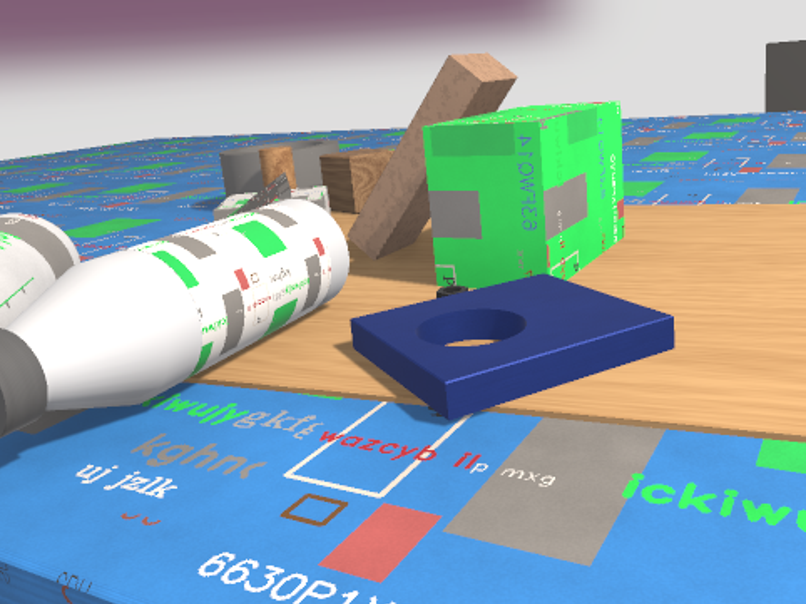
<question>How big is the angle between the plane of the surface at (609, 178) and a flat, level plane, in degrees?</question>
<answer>90</answer>
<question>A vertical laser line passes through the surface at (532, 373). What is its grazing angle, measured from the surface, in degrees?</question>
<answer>0</answer>
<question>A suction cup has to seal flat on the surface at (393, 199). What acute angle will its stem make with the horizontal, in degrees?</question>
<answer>0</answer>
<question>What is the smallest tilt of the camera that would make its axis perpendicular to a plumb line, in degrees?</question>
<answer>17</answer>
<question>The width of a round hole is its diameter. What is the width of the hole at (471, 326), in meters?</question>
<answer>0.040</answer>
